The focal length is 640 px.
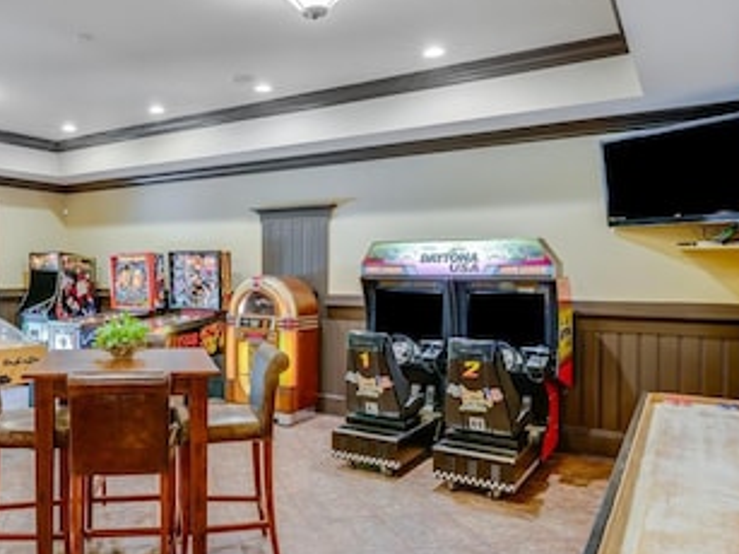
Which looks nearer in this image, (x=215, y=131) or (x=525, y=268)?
(x=525, y=268)

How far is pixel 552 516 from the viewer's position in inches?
163

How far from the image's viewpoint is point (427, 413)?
17.7 feet

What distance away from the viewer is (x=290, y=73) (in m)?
5.07

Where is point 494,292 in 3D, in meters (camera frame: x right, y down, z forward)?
(0.86, 0.11, 5.17)

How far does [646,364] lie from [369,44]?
10.5ft

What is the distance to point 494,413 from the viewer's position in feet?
14.5

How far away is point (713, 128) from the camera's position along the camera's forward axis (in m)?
4.56

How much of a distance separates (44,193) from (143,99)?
3154 millimetres

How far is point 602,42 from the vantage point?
15.3ft

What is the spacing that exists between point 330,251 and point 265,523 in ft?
11.8

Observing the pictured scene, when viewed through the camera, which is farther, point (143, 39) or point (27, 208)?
point (27, 208)

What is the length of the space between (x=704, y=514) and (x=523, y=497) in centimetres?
246

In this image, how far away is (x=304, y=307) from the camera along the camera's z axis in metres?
6.12

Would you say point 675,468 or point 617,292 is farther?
point 617,292

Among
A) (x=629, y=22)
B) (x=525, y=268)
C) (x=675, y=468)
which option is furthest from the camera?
(x=525, y=268)

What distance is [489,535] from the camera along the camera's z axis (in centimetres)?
376

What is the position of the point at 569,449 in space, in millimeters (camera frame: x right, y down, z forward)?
(1495, 1373, 5653)

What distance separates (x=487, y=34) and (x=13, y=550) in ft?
13.8

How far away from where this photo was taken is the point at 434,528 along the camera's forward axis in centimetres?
381

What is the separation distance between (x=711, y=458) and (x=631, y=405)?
2920 mm

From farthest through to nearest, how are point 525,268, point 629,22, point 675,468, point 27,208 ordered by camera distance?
1. point 27,208
2. point 525,268
3. point 629,22
4. point 675,468

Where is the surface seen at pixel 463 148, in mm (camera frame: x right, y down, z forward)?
(732, -1122, 5880)
